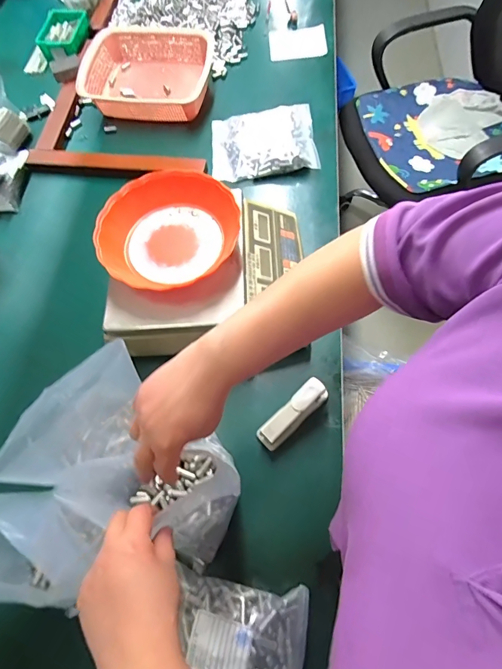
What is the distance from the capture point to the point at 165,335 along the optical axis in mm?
558

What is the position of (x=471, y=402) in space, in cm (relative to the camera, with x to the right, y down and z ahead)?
(12.7, 3.9, 21.7)

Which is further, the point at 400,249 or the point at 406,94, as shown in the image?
the point at 406,94

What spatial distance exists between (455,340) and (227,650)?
41.6 cm

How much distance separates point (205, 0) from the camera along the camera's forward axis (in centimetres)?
110.8

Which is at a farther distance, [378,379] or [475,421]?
[378,379]

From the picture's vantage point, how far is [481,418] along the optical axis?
0.21 m

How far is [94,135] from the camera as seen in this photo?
35.05 inches

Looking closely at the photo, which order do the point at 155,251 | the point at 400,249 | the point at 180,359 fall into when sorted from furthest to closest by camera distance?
1. the point at 155,251
2. the point at 180,359
3. the point at 400,249

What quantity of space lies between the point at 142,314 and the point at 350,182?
4.225 feet

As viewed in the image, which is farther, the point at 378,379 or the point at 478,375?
the point at 378,379

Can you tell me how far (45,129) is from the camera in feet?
3.01

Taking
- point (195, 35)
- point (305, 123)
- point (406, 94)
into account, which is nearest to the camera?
point (305, 123)

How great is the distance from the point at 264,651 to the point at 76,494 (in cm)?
27.7

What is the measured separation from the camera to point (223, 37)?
40.23 inches

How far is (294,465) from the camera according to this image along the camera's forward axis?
1.835ft

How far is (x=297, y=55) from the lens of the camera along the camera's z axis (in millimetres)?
1000

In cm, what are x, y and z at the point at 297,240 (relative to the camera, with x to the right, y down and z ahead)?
(8.2, -16.6, 66.2)

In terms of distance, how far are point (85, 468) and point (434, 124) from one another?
136.3 cm

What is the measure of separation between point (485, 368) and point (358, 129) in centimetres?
125.2

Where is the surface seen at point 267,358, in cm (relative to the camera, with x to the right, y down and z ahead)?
(1.5, 2.2, 33.4)

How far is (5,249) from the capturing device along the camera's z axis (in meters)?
0.76

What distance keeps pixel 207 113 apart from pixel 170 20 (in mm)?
419
